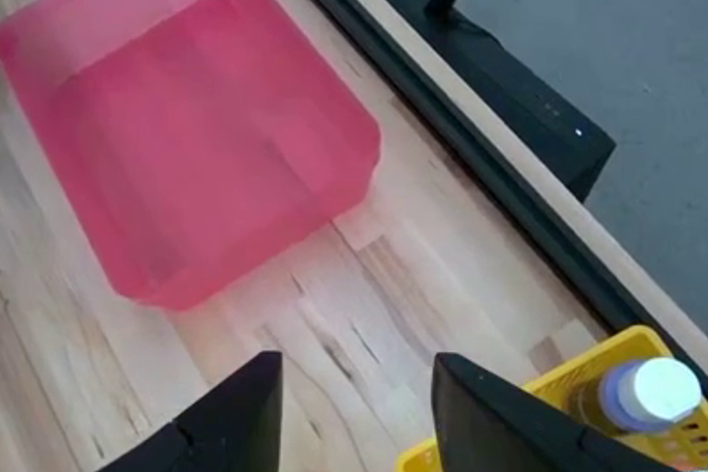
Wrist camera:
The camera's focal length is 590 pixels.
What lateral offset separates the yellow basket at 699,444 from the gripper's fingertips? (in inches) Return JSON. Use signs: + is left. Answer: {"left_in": -7.7}
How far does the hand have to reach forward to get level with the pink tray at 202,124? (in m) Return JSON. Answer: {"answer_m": 0.369}
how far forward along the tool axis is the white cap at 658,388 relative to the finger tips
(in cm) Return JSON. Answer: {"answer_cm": 12.3}
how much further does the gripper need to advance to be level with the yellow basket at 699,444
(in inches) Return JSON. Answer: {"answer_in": 6.3}
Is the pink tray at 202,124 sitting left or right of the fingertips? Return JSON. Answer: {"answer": "left"}
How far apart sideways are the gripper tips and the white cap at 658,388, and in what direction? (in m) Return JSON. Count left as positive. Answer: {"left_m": -0.142}
